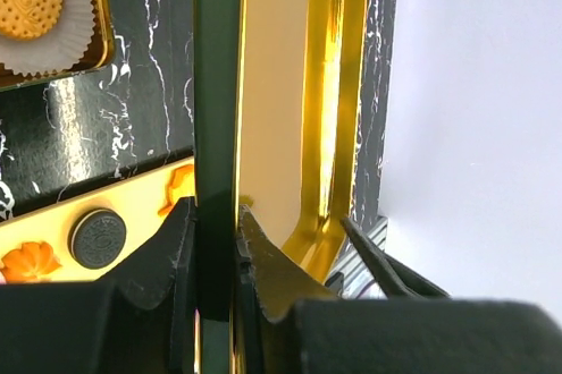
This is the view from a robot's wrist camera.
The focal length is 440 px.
Given a maximum jaw aperture of 7.5 centimeters, is the black disc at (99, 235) too wide to be grasped between the jaws? (Y/N)
Answer: N
Assuming the camera doesn't move, which way should the black disc be pushed sideways so it sits in the horizontal centre of the image?
Answer: right
